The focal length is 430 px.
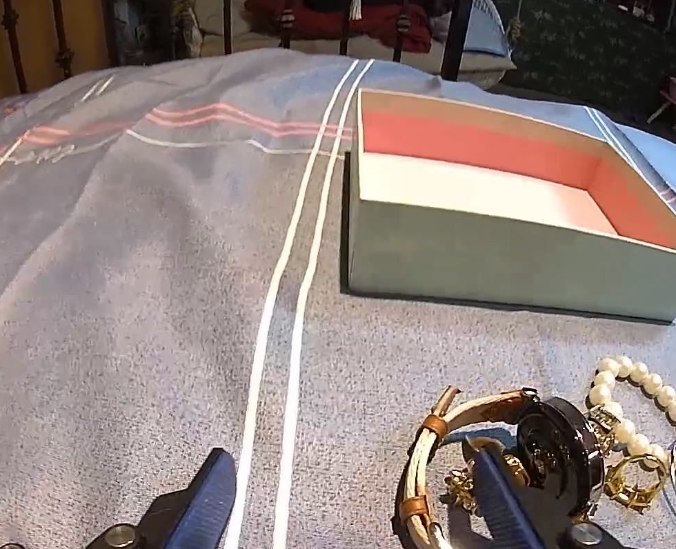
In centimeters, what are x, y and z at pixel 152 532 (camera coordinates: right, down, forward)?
(-3.7, 4.8, 6.5)

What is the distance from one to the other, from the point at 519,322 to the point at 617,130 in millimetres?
401

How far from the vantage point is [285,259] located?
19.4 centimetres

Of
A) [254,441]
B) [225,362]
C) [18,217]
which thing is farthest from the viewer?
[18,217]

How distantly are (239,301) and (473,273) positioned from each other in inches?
3.94

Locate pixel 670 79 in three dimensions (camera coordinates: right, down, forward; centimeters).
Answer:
(218.1, -144.8, 198.9)

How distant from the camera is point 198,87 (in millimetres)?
369

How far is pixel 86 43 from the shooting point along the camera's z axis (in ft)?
2.09

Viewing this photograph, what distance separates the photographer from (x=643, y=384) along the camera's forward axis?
0.499 ft

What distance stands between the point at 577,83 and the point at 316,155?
2604 millimetres

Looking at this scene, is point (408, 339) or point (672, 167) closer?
point (408, 339)

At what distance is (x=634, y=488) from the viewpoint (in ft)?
0.37

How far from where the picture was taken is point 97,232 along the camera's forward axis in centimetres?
20.3

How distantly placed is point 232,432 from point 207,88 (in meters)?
0.33

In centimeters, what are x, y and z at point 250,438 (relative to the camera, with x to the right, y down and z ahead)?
(-2.9, 5.1, 12.6)

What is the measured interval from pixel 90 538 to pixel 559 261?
0.21m

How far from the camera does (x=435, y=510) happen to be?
0.11 m

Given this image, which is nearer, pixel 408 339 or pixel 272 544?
pixel 272 544

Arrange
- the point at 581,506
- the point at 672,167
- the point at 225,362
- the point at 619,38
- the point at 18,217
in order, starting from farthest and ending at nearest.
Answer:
the point at 619,38, the point at 672,167, the point at 18,217, the point at 225,362, the point at 581,506

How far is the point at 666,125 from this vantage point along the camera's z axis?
7.193 ft

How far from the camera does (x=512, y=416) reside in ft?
0.42

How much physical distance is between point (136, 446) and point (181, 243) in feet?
0.34
